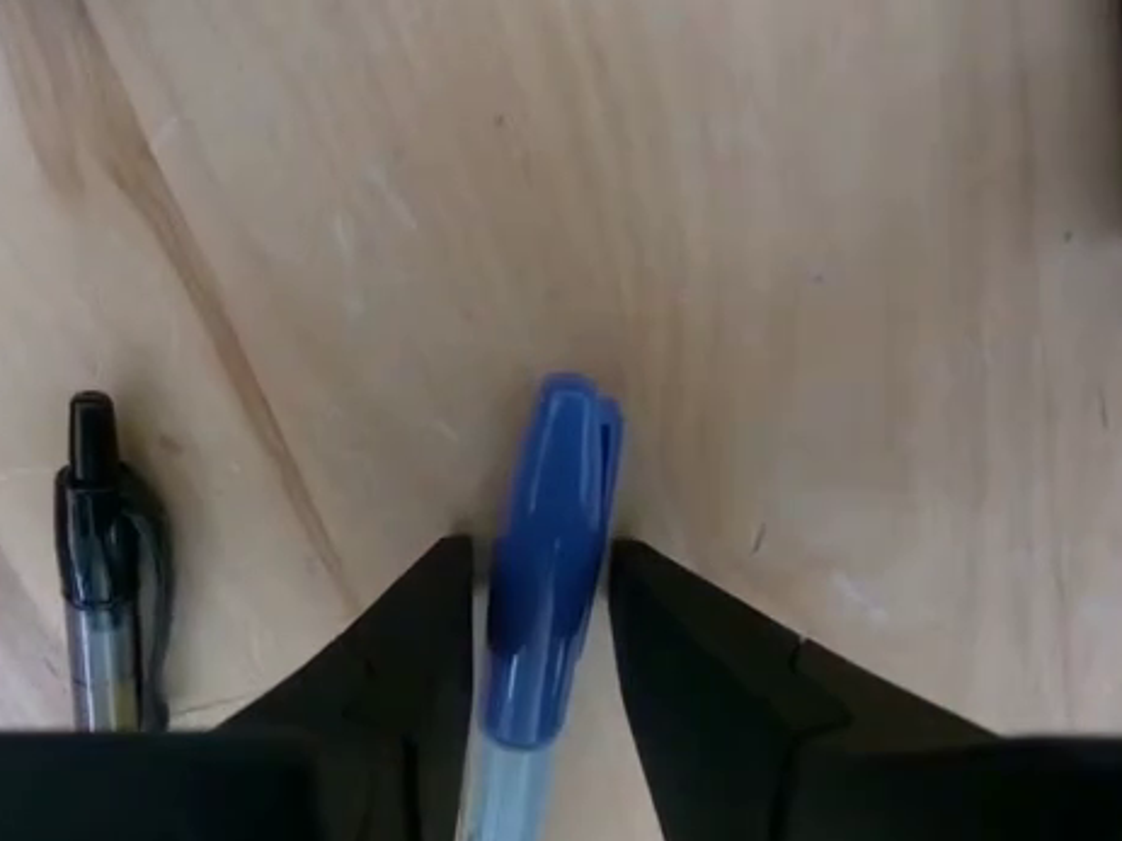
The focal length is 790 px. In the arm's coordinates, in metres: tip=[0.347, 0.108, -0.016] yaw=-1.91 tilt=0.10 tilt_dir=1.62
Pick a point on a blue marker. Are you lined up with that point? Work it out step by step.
Blue marker: at (536, 578)
Spot straight below the gripper: (537, 567)
Offset right in the picture ≈ -0.001 m
Offset up in the picture ≈ 0.006 m
Picture right, in the arm's axes = (cos(yaw), sin(yaw)) = (cos(-1.91), sin(-1.91)) = (-0.333, -0.943)
Picture up, in the arm's axes = (-sin(yaw), cos(yaw)) = (0.943, -0.333)
Move = offset right × picture right + offset up × picture up = -0.001 × (-0.333, -0.943) + 0.006 × (0.943, -0.333) = (0.006, -0.001) m
Goal = tip + move = (0.347, 0.108) + (0.006, -0.001) = (0.353, 0.107) m
Distance to move = √(0.006² + (-0.001)²) = 0.006 m
Lined up (within 0.02 m)? 0.006 < 0.02, so yes
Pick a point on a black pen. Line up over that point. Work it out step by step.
Black pen: at (107, 565)
Spot straight below the gripper: (537, 567)
Offset right in the picture ≈ -0.057 m
Offset up in the picture ≈ 0.004 m
Picture right, in the arm's axes = (cos(yaw), sin(yaw)) = (cos(-1.91), sin(-1.91)) = (-0.333, -0.943)
Picture up, in the arm's axes = (-sin(yaw), cos(yaw)) = (0.943, -0.333)
Move = offset right × picture right + offset up × picture up = -0.057 × (-0.333, -0.943) + 0.004 × (0.943, -0.333) = (0.023, 0.052) m
Goal = tip + move = (0.347, 0.108) + (0.023, 0.052) = (0.370, 0.160) m
Distance to move = √(0.023² + 0.052²) = 0.057 m
Lined up already (within 0.02 m)? 0.057 ≥ 0.02, so no
